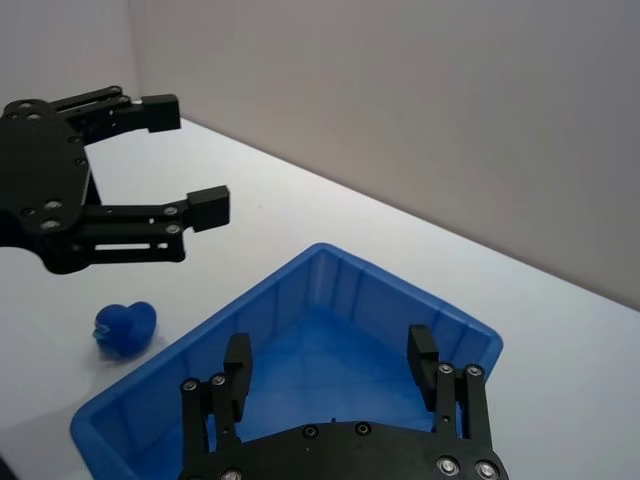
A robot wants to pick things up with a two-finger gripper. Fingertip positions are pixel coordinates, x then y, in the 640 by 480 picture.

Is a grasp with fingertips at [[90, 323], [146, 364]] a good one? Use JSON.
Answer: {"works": true}

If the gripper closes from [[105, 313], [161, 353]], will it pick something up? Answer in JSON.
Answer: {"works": true}

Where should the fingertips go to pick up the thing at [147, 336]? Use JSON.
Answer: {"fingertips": [[92, 319], [158, 358]]}

